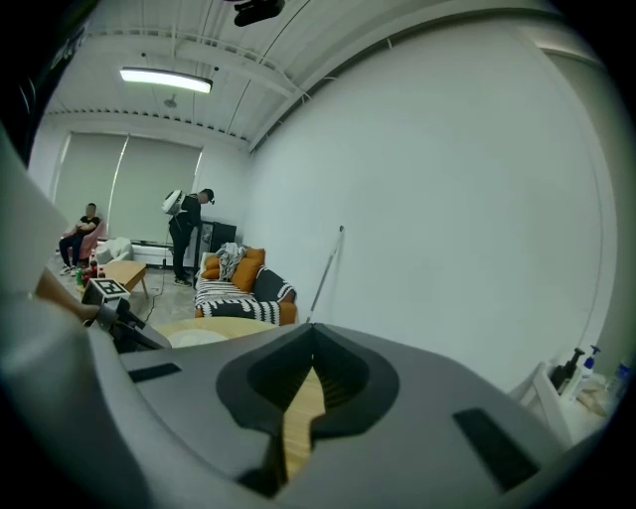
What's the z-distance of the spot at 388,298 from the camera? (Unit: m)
about 0.597 metres
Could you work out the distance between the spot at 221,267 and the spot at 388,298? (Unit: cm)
about 167.7 centimetres
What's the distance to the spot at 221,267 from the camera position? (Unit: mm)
about 1528 millimetres
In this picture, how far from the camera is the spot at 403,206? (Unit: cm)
about 57.4 centimetres
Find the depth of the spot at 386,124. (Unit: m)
about 0.630 metres
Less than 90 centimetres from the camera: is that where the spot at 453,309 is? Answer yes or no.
yes
